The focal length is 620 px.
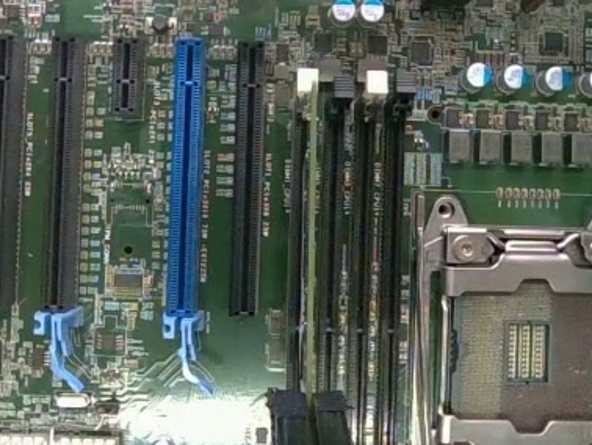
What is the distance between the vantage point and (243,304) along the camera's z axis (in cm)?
20.7

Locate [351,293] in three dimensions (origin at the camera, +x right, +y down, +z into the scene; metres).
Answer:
(0.018, 0.024, 0.210)

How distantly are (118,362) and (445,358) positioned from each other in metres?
0.110

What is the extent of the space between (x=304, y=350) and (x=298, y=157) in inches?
2.54

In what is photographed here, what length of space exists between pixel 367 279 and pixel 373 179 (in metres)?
0.034

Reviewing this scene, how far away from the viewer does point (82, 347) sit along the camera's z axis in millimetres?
208

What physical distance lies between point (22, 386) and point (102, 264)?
0.161ft

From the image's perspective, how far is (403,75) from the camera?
0.191 m

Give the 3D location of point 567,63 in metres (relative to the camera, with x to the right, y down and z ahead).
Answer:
(0.094, -0.055, 0.212)

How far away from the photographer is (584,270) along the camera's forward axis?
0.208m

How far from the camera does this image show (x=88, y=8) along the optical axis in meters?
0.205

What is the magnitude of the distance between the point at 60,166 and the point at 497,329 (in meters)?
0.157

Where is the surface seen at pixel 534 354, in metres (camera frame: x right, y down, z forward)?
(0.080, 0.044, 0.212)

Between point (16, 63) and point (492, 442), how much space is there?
20.3 cm

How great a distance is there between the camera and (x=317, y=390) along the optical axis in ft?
0.675

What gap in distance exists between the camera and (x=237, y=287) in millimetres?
207

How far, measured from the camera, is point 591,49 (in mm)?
212

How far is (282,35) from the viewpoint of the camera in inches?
8.17
